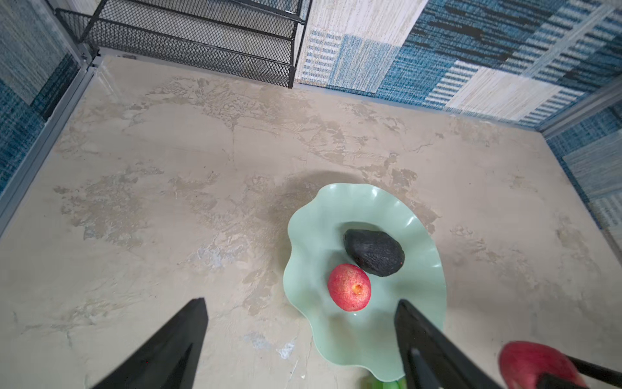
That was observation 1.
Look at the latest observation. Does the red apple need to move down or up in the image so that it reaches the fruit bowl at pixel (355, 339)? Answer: down
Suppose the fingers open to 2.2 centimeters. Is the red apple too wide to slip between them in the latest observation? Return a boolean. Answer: True
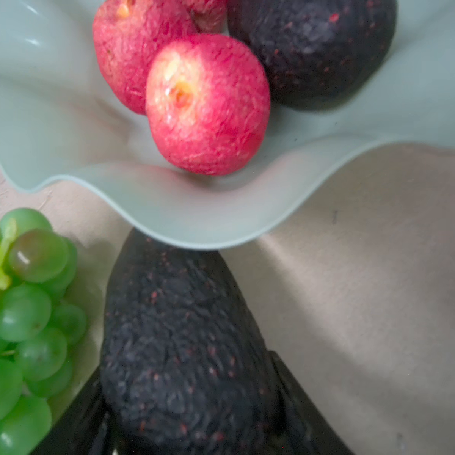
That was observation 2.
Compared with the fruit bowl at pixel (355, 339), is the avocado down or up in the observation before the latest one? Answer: up
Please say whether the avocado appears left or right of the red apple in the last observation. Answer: right
